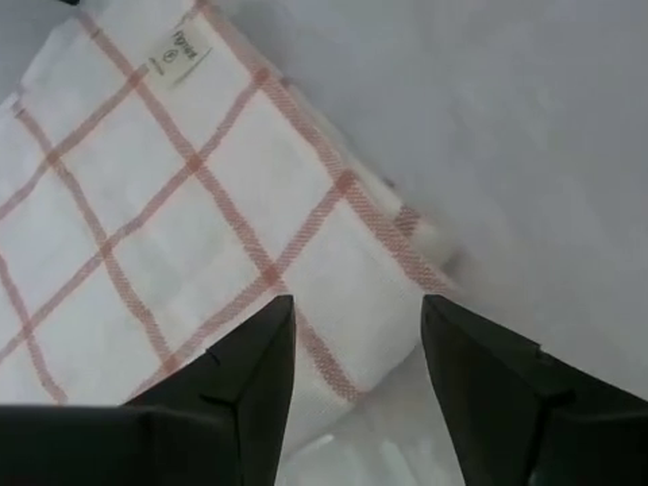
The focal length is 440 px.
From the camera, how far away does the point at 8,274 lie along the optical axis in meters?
0.219

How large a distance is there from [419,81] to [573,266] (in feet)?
0.301

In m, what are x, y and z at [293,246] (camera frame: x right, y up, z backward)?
(-0.012, -0.001, -0.174)

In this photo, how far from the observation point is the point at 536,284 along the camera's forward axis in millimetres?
148

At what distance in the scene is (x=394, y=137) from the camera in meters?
0.176

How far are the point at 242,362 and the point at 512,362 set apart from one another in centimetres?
4.4

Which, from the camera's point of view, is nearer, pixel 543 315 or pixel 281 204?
pixel 543 315

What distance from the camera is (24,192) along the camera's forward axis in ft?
0.734

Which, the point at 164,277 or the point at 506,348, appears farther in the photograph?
the point at 164,277

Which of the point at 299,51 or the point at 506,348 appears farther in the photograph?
the point at 299,51

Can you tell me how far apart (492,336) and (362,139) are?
0.117 meters

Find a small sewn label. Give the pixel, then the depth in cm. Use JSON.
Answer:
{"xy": [184, 54], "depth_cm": 20.5}

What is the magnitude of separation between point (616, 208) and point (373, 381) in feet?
0.330

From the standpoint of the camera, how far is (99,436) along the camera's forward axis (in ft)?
0.115

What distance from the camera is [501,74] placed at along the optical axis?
0.168m

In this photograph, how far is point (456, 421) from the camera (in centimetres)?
8.8

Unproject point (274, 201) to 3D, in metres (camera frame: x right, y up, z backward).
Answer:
(-0.020, 0.017, -0.180)

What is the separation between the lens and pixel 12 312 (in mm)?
212
